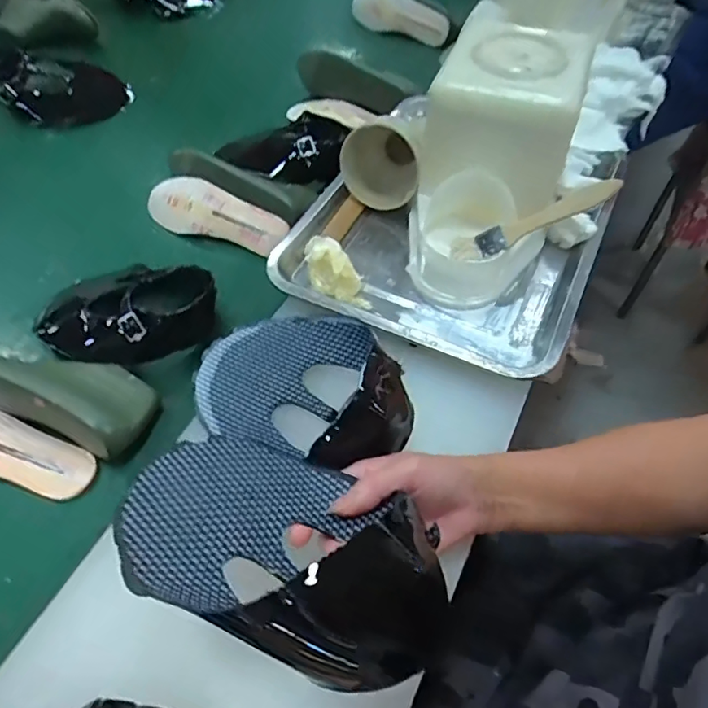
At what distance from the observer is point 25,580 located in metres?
0.42

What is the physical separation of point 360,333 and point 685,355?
4.660ft

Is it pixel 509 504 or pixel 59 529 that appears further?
pixel 59 529

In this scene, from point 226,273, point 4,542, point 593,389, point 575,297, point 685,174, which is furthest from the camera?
point 593,389

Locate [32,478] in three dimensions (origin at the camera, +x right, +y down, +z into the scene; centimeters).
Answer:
(-27.9, 10.8, 46.5)

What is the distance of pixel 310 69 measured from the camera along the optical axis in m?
0.82

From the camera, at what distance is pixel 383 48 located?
39.74 inches

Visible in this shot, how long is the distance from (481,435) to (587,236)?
0.23 meters

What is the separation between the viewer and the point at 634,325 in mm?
1488

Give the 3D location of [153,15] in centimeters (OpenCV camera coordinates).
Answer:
(-37.4, -63.1, 100.1)

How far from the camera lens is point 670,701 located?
0.27 meters

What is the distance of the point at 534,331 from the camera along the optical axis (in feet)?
1.64

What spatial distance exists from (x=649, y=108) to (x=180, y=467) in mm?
693

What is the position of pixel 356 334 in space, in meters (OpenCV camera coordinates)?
(0.002, -0.017, 0.462)

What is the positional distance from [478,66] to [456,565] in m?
0.42

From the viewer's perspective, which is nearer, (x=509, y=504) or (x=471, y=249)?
(x=509, y=504)

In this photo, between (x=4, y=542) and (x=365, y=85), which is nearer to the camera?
(x=4, y=542)

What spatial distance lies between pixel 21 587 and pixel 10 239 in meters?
0.53

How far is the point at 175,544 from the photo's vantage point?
285mm

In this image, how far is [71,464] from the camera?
18.61 inches

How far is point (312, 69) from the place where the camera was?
32.36 inches

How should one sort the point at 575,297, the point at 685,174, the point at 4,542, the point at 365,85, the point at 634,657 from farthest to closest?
the point at 685,174 → the point at 365,85 → the point at 575,297 → the point at 4,542 → the point at 634,657

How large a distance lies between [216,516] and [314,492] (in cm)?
6.7
